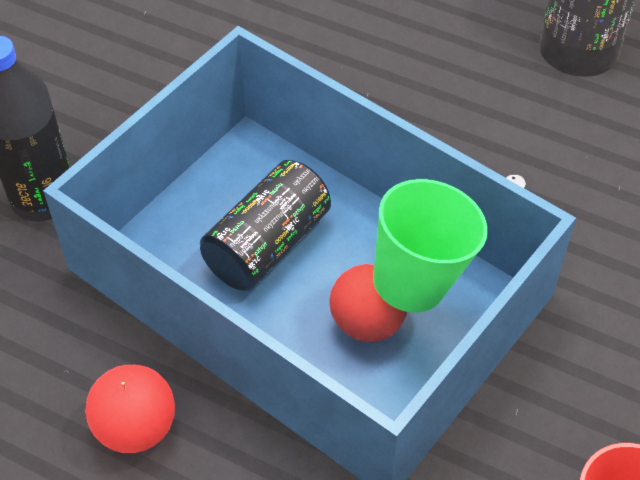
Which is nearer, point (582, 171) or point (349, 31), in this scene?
point (582, 171)

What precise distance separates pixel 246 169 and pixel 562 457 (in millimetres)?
423

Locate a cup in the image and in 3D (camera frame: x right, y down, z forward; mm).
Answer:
(428, 234), at (95, -5, 1002)

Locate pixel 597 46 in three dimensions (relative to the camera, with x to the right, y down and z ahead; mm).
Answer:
(291, -203, 1204)

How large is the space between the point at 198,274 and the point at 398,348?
0.203 metres

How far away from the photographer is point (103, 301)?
3.521 feet

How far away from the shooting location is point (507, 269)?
1.081 meters

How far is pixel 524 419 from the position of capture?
1.000 m

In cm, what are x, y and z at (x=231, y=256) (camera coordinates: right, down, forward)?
(-7.9, 1.5, 102.7)

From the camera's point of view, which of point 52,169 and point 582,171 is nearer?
point 52,169

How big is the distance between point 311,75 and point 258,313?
0.229m

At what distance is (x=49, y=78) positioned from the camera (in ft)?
4.074

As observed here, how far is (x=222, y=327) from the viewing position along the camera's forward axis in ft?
3.085

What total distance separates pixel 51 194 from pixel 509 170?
459mm

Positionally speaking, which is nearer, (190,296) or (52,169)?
(190,296)

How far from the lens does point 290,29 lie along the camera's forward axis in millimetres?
1285

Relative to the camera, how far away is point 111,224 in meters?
1.100

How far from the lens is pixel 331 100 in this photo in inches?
42.63
